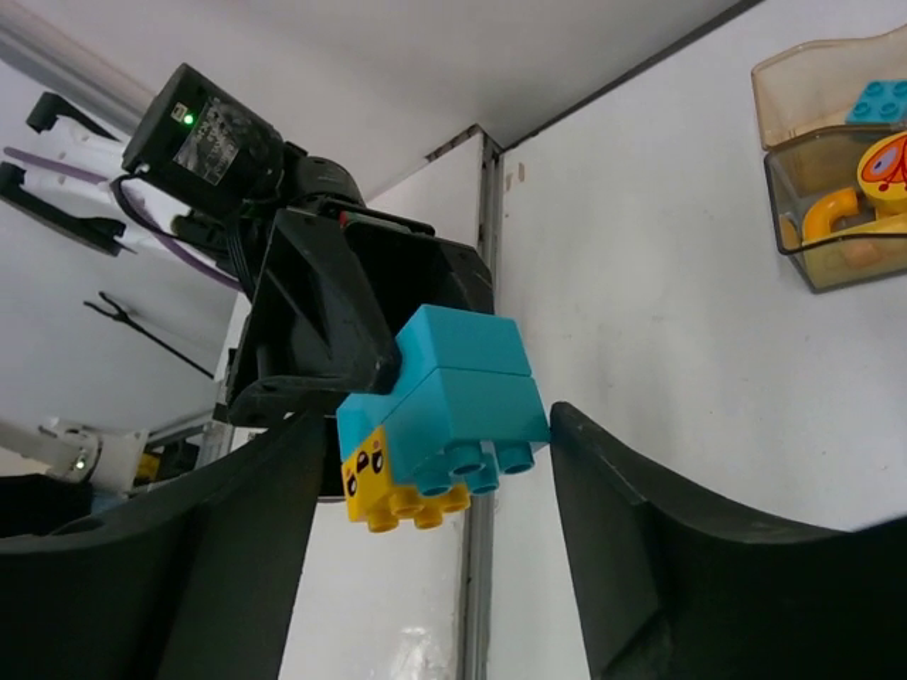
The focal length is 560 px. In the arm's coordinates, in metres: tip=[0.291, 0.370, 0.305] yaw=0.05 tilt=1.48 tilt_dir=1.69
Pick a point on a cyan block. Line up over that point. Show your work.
Cyan block: pixel (471, 425)
Where the gripper would land: (436, 416)
Gap right in the image ≈ 0.016 m
Gap up in the image ≈ -0.010 m
Image right, in the arm's axes = (cos(yaw), sin(yaw)) = (cos(0.05), sin(0.05)) = (0.999, 0.050)
Image up, in the arm's axes = (-sin(yaw), cos(yaw)) = (-0.050, 0.999)
Move = gap right · image right + gap up · image up = 0.016 · (0.999, 0.050) + (-0.010) · (-0.050, 0.999) = (0.016, -0.009) m
Goal = tip + move = (0.291, 0.370) + (0.016, -0.009) = (0.307, 0.361) m
Length of the move = √(0.016² + (-0.009)²) = 0.018 m
Lined up to begin with (within 0.02 m)? 0.018 < 0.02, so yes
